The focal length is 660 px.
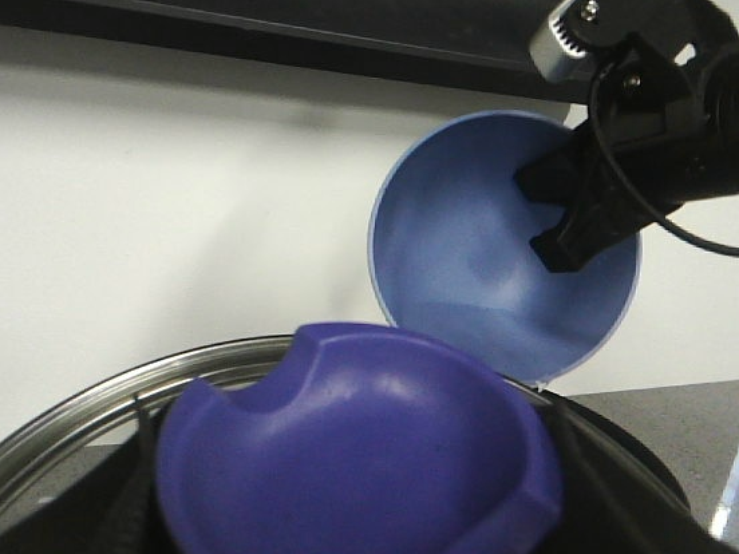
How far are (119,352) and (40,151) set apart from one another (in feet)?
0.521

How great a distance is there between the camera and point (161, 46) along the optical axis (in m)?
0.377

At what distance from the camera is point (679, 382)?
2.494ft

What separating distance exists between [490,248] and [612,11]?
0.504 ft

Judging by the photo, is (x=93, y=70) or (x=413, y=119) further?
(x=413, y=119)

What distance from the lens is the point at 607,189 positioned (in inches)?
11.59

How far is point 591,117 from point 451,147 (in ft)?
0.283

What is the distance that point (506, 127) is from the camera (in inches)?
13.70

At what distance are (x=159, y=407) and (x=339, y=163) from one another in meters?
0.429

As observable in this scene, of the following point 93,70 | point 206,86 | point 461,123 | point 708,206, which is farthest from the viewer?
point 708,206

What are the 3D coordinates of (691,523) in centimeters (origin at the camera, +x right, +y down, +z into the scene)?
(3.8, 2.9, 7.9)

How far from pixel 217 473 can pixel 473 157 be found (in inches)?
11.56

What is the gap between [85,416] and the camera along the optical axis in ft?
0.542

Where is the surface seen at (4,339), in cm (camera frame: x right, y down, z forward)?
(-25.6, 4.3, 46.7)

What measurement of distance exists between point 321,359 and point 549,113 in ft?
1.712

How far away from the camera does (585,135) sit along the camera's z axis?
1.056 feet

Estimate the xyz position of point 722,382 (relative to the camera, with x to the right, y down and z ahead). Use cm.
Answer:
(40.9, 12.1, 77.9)

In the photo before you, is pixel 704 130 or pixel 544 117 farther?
pixel 544 117

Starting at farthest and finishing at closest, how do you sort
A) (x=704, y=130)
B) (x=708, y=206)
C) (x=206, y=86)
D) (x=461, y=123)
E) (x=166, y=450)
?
(x=708, y=206), (x=206, y=86), (x=461, y=123), (x=704, y=130), (x=166, y=450)

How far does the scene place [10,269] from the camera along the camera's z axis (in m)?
0.450

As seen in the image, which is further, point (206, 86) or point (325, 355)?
point (206, 86)

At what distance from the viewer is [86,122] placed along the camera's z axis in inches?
17.15

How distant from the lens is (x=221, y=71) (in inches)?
18.06
